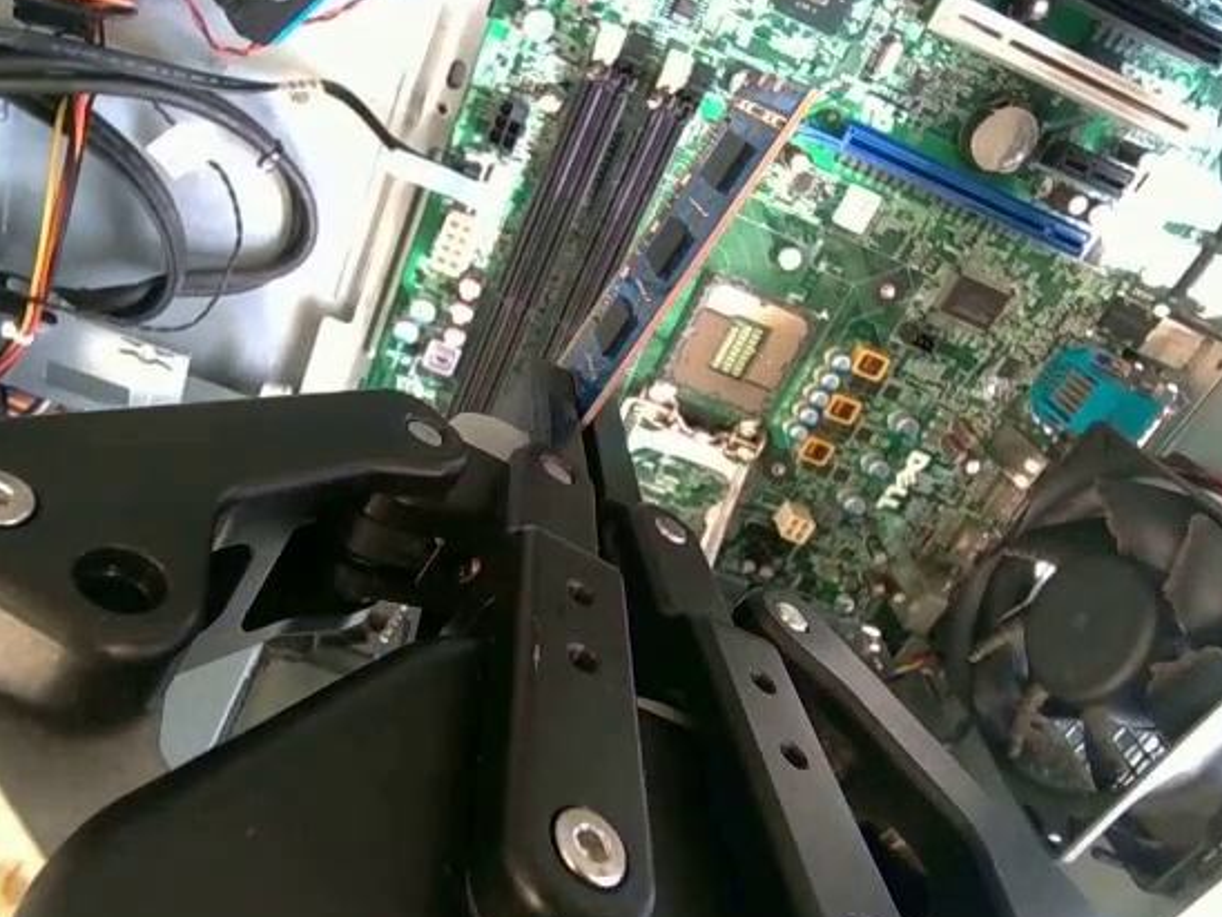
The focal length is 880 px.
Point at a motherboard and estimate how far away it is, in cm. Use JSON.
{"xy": [933, 340], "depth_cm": 29.8}
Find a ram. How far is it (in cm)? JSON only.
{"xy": [676, 237], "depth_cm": 15.1}
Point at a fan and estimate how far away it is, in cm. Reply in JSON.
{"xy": [1111, 628], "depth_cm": 23.5}
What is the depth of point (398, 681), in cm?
7.9
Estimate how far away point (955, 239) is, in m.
0.29
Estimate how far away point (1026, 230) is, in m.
0.28
